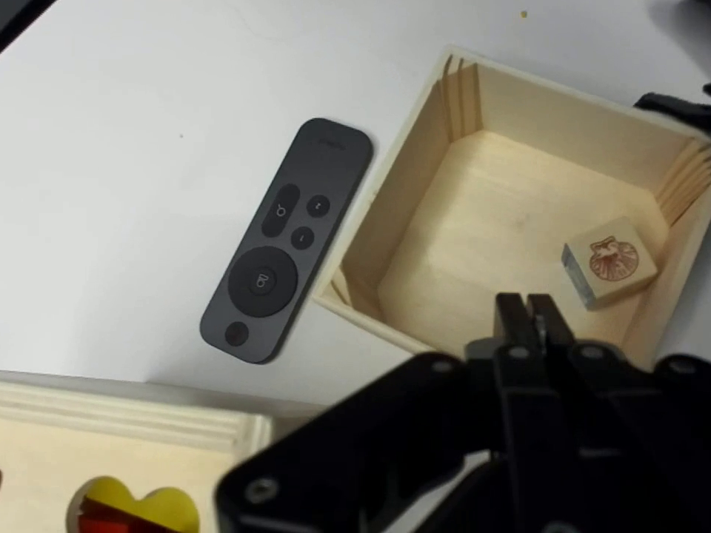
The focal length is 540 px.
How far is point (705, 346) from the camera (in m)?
0.25
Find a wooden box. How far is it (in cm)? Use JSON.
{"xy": [525, 161], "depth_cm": 28.9}
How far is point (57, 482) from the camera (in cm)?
14.5
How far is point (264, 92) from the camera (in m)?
0.33
